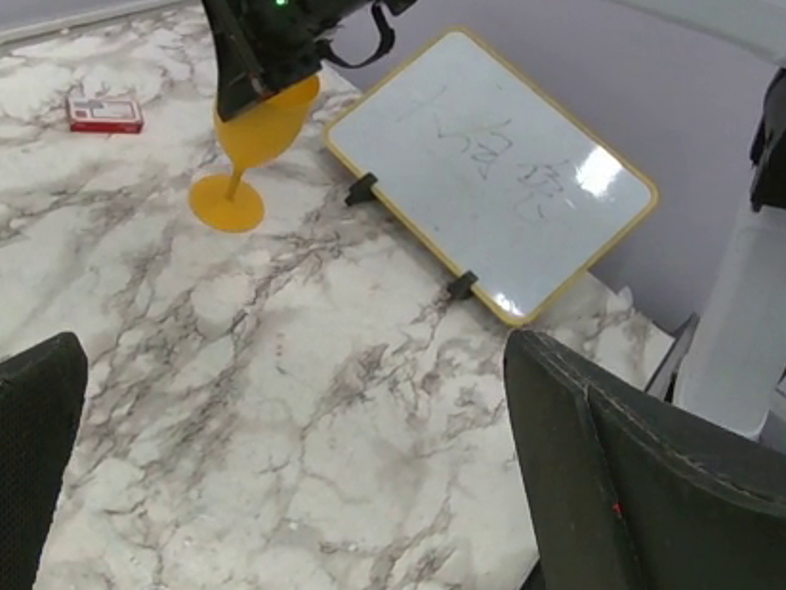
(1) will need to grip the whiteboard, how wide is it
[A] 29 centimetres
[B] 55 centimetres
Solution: A
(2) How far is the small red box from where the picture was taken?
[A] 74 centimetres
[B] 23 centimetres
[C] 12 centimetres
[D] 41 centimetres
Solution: A
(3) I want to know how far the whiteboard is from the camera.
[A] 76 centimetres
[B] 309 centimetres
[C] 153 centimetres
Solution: A
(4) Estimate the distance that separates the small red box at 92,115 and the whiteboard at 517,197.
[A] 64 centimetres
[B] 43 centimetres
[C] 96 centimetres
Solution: B
